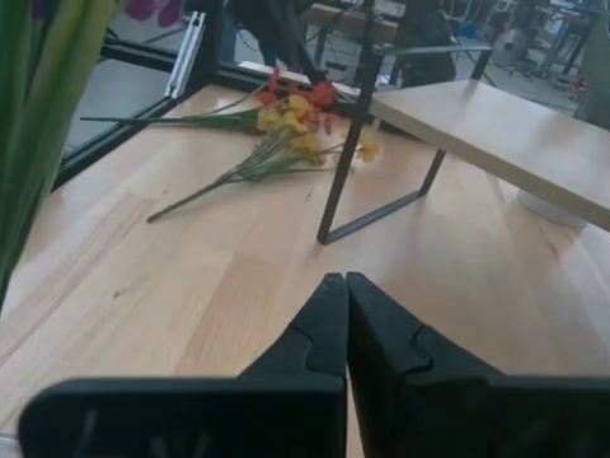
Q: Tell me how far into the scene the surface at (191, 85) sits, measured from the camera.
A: 650mm.
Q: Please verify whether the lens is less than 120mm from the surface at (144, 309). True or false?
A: False.
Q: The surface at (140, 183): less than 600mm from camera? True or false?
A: True.
